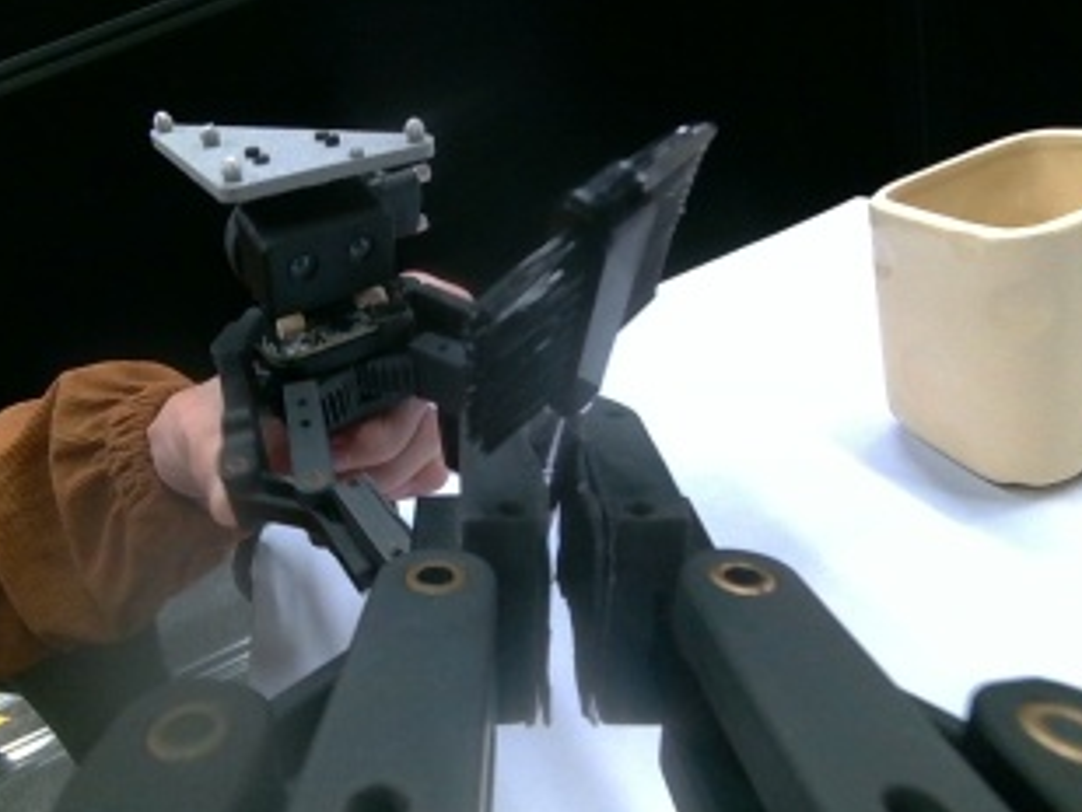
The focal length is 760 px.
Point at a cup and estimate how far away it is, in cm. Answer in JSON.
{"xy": [1041, 257], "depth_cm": 23.8}
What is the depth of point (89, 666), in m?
0.433
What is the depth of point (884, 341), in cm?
32.2
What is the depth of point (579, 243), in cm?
7.4
